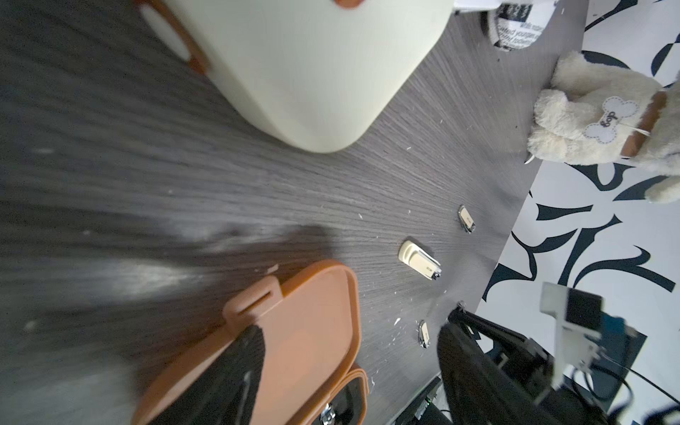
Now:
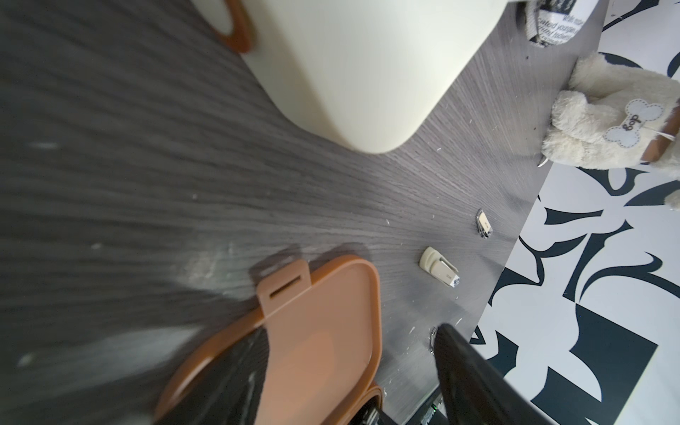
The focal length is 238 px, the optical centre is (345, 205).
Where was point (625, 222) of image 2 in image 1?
[614, 216]
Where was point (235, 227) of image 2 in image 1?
[208, 218]
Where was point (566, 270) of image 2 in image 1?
[558, 265]
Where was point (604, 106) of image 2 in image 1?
[583, 104]
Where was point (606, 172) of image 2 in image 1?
[595, 168]
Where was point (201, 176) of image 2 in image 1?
[175, 174]
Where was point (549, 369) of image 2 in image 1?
hidden
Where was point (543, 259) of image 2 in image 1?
[535, 255]
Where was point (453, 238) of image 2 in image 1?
[434, 233]
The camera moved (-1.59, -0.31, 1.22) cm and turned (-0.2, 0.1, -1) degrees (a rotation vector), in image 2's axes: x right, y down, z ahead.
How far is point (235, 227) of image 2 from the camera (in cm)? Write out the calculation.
Match in image 1: (208, 218)
Lens distortion: small
With the camera's turn undone = (208, 218) rotated by (0.2, -0.1, 1) degrees = (207, 215)
Parallax in x = 207 - 235 = -28 px
Pixels from centre = 207 - 345 = -138 px
Depth = (focal length · move right - pixels from centre · move ahead) / parallax = (238 · (-1.59) - (-138) · 1.22) / (-28) = (-378.42 - (-168.36)) / (-28) = -210.06 / (-28) = 7.5 cm
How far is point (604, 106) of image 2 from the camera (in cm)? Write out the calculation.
Match in image 1: (583, 104)
Lens distortion: small, but non-square pixels can throw off triangulation
Depth by eye ≈ 33.2 cm
